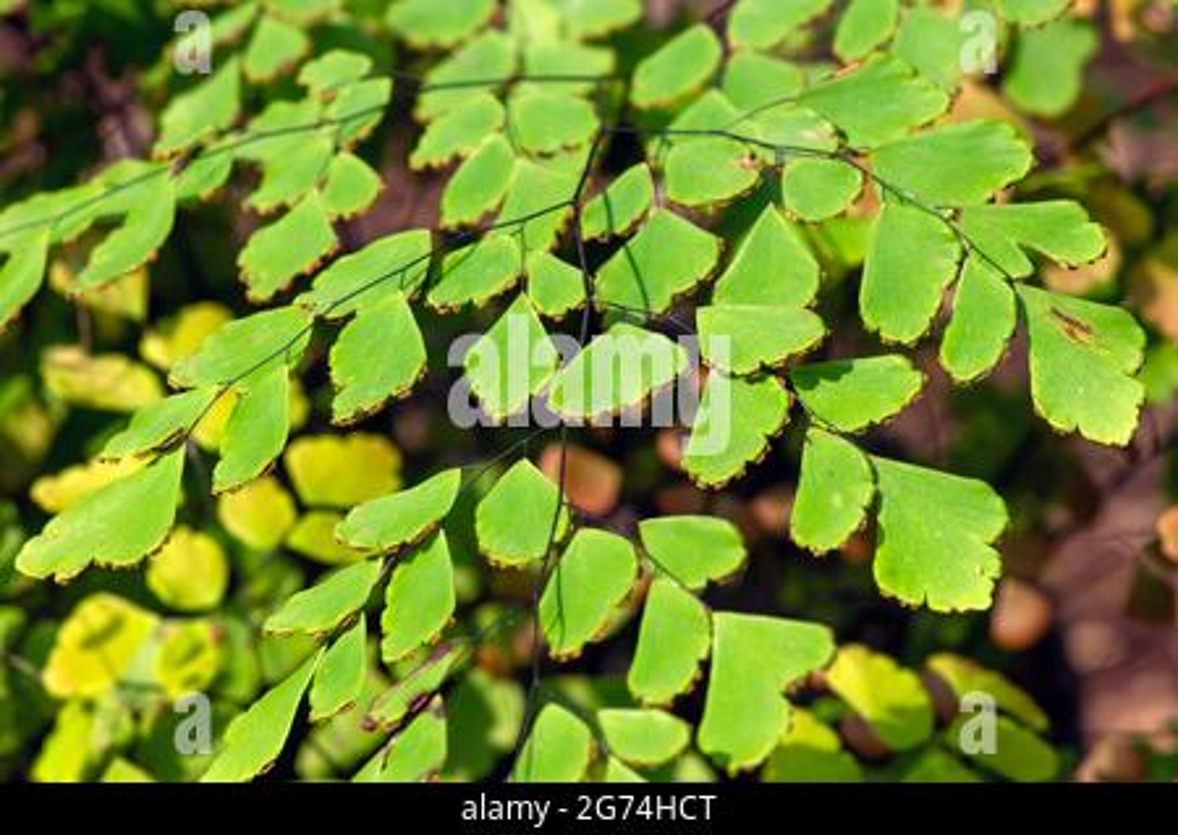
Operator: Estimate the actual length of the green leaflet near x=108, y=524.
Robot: 0.7 inches
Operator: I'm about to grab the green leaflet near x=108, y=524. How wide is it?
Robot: 0.3 inches
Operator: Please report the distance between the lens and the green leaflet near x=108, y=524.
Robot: 8.9 inches
